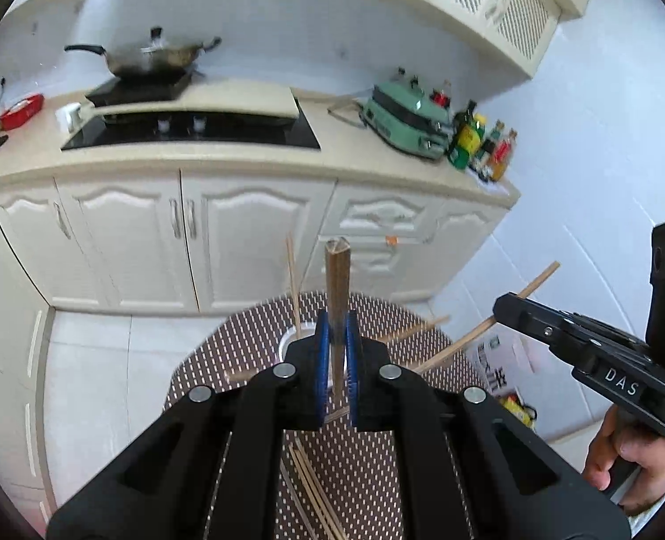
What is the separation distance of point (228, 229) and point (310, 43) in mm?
791

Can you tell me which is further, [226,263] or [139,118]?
[226,263]

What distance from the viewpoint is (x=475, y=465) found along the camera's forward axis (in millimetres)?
46

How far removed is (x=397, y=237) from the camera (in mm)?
954

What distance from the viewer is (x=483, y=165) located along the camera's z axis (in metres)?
0.944

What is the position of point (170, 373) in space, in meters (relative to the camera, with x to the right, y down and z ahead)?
(-0.636, 0.417, 0.885)

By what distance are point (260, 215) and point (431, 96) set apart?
35.62 inches

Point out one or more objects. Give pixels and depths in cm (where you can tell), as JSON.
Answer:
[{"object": "round dotted table", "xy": [429, 345], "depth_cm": 48.8}, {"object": "wok", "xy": [150, 60], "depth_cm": 42.6}, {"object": "wooden chopstick", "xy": [336, 279]}, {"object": "hob", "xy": [190, 131], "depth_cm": 56.5}, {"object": "green appliance", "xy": [402, 119], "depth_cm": 76.7}, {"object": "cup", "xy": [286, 337]}]

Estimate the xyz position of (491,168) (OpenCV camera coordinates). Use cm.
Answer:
(66.2, -41.3, 93.5)

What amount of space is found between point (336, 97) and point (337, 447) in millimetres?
1175

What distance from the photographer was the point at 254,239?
78.6 cm

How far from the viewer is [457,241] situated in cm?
108.6

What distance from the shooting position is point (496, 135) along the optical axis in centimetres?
87.2

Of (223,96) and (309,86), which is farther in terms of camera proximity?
(309,86)

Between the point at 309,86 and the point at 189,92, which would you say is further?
the point at 309,86

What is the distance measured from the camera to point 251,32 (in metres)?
0.696

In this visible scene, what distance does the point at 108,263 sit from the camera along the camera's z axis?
2.222 ft

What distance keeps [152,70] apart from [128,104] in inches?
4.81
